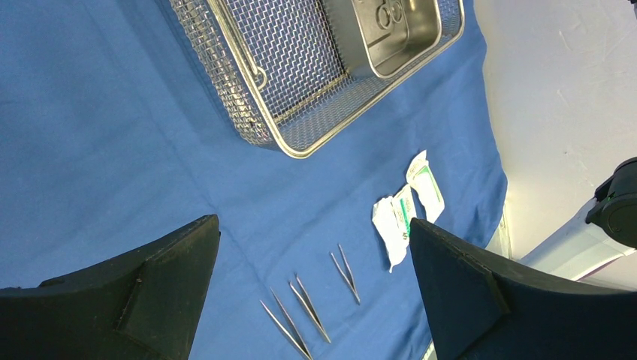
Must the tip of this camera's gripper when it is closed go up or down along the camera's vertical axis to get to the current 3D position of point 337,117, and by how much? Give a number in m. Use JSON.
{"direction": "up", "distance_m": 0.078}

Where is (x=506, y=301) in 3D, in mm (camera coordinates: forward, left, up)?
(72, -42, -27)

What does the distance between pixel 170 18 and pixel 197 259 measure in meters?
0.209

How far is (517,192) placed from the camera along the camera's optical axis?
30.09 inches

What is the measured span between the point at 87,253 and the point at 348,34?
0.303 meters

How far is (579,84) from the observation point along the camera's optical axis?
566mm

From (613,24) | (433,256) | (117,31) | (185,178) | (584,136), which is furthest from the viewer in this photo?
(584,136)

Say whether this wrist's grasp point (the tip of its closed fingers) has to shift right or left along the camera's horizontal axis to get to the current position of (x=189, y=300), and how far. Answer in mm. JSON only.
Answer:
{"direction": "left", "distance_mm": 43}

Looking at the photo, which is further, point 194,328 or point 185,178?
point 185,178

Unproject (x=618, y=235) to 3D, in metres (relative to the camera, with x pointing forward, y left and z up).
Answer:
(0.338, -0.316, -0.056)

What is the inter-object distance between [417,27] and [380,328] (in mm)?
429

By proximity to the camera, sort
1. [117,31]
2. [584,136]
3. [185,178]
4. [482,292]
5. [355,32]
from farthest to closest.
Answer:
[584,136] > [355,32] > [185,178] > [117,31] > [482,292]

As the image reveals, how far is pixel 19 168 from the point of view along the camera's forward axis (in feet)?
0.647

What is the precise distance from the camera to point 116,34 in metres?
0.224

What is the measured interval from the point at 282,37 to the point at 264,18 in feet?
0.078

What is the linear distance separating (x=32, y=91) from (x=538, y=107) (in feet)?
2.459

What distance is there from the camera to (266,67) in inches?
11.92

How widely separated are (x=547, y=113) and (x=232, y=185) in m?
0.634

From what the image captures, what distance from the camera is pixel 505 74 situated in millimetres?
629

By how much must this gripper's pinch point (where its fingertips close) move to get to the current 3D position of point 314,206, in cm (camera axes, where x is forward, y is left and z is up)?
(21.8, 0.2, -1.0)

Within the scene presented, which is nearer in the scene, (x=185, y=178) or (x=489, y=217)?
(x=185, y=178)

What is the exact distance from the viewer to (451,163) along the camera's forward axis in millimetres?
583

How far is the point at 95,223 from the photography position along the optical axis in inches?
8.93

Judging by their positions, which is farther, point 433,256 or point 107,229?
point 107,229

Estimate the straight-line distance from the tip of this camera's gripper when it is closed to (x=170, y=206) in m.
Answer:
0.161

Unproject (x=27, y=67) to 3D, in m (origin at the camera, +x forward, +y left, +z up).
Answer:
(0.195, 0.177, 0.070)

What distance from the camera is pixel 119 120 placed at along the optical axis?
9.08 inches
